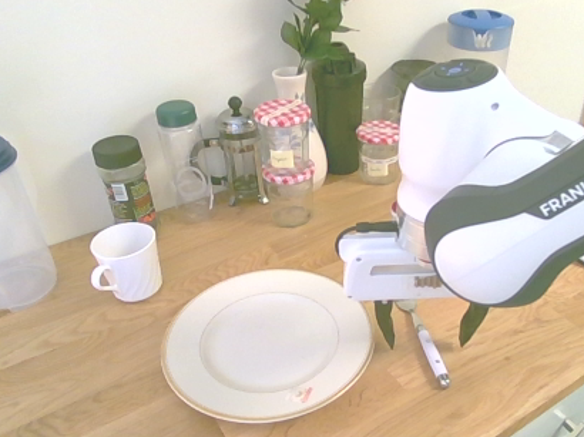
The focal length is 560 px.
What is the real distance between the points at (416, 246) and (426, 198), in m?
0.06
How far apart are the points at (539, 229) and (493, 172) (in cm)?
6.7
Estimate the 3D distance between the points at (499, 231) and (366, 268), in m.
0.23
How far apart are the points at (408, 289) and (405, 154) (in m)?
0.17
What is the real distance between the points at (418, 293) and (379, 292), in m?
0.04
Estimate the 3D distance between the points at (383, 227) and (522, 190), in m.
0.22
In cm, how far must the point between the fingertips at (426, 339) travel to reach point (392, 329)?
5.6
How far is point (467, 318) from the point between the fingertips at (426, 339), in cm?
6.8
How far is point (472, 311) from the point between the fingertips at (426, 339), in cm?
8.0
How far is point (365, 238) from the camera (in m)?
0.57
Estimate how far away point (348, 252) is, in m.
0.57
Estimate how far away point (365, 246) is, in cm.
56.1
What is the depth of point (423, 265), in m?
0.58
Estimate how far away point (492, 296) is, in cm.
39.5
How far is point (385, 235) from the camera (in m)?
0.56
